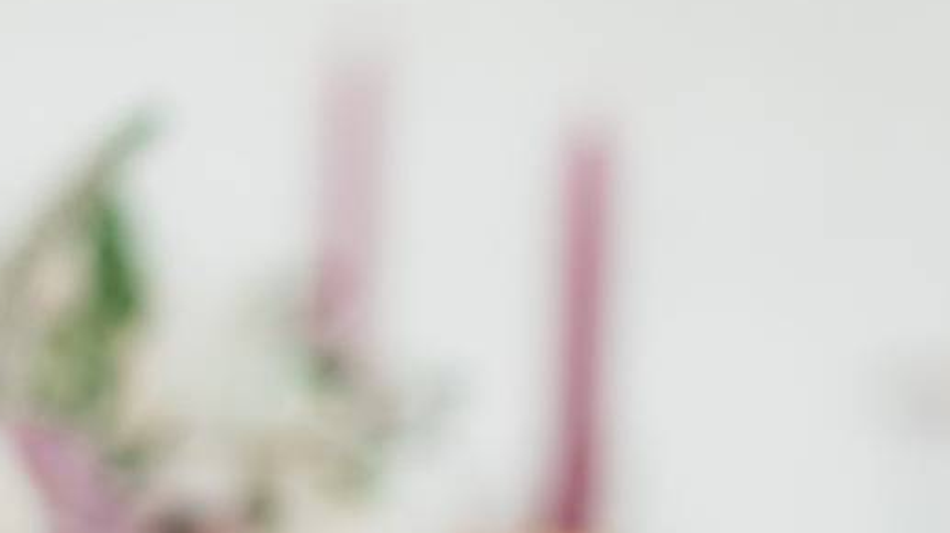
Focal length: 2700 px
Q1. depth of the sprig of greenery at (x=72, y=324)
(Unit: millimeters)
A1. 705 mm.

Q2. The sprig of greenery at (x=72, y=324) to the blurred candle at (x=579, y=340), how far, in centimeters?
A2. 47.1 cm.

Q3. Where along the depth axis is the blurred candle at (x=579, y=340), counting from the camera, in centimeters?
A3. 112.8 cm.

